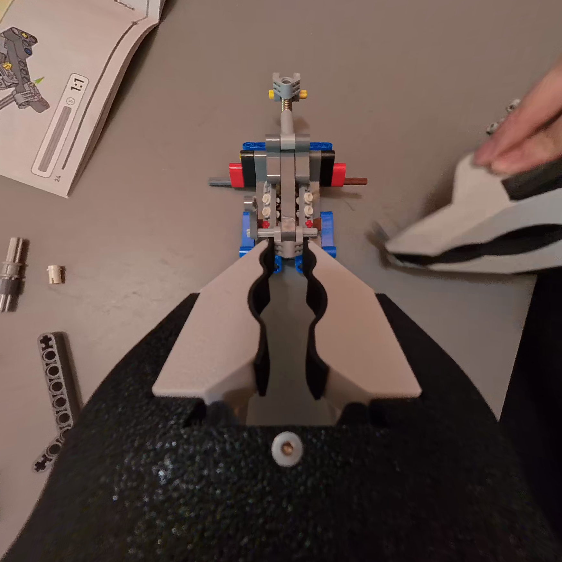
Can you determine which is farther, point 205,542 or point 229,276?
point 229,276

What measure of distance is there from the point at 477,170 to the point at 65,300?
24.3 cm

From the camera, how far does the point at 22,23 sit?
148mm

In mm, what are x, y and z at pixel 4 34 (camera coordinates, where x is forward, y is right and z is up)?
(146, -155, 139)

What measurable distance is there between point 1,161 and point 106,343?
0.383 ft

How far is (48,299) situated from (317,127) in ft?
0.669

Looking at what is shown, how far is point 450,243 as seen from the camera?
0.136 m

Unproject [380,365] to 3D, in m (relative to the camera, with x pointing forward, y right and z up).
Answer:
(0.071, 0.027, -0.023)

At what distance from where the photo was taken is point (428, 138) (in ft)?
0.682

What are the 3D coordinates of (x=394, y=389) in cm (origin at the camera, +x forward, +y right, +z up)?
(6.5, 2.9, -2.7)

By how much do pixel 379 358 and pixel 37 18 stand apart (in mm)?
254

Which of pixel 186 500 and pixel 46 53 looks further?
pixel 46 53

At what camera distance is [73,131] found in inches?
5.99

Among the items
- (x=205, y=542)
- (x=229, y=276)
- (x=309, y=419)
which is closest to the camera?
(x=205, y=542)

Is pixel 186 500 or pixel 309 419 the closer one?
pixel 186 500

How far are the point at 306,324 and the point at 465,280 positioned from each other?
136mm

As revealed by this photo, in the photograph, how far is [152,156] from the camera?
6.49 inches

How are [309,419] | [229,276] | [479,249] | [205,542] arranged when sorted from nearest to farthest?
[205,542] < [229,276] < [479,249] < [309,419]

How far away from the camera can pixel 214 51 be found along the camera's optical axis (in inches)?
7.05

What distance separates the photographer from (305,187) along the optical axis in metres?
0.149

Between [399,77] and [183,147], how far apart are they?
18.9 cm

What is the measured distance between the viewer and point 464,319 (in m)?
0.198

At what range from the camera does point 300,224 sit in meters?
0.148
